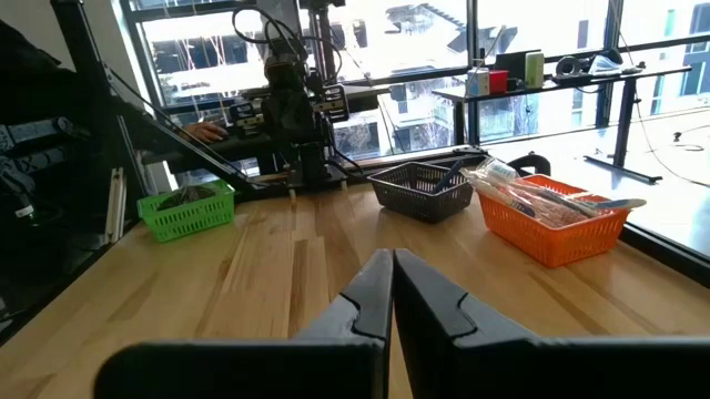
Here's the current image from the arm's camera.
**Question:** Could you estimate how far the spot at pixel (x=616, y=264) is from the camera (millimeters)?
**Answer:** Roughly 403 mm.

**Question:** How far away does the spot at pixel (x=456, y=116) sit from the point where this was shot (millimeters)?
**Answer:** Roughly 2710 mm.

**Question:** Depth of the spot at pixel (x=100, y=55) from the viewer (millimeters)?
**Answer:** Roughly 634 mm.

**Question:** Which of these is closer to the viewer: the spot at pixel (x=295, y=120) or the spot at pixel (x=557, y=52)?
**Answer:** The spot at pixel (x=295, y=120).

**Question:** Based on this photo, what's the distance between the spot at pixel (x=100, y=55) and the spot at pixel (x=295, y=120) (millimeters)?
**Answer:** Roughly 395 mm.

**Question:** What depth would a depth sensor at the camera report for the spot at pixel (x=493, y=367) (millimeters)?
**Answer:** Roughly 44 mm.

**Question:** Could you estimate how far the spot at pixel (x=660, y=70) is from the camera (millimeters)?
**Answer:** Roughly 2518 mm.

